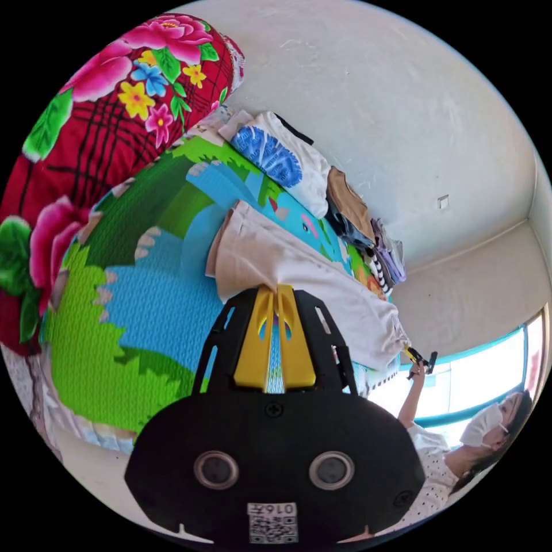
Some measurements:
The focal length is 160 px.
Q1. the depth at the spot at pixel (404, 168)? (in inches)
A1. ~24.5 inches.

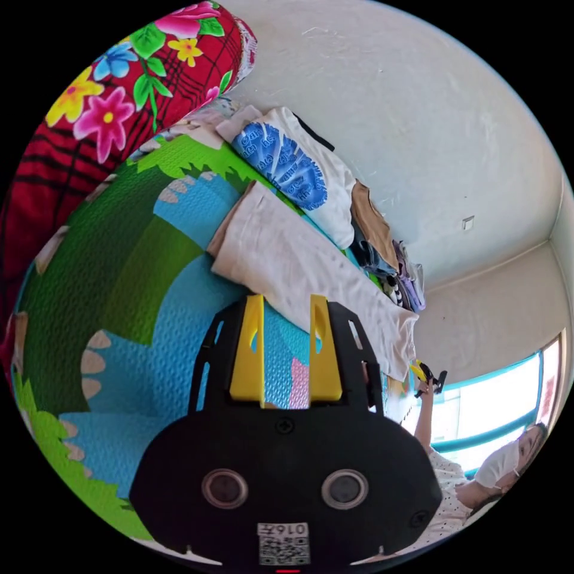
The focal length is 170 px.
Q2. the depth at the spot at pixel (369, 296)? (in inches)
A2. ~21.3 inches.

